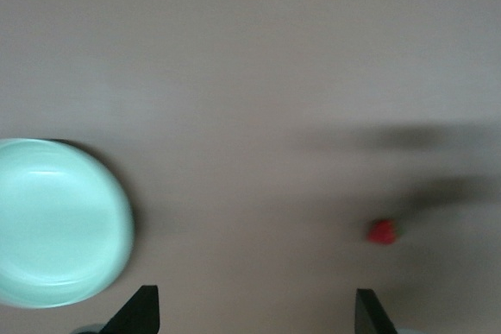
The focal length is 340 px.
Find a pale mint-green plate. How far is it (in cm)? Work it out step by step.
Position in the image: (65, 216)
Endpoints: (66, 145), (66, 304)
Apparent size = 304 − 145 = 159 px
True size ≈ 19.0 cm
Distance from the camera = focal length × true size / apparent size = 340 × 19.0 / 159 = 40.6 cm
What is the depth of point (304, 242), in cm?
42.7
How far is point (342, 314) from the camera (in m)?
0.447
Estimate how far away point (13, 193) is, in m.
0.390
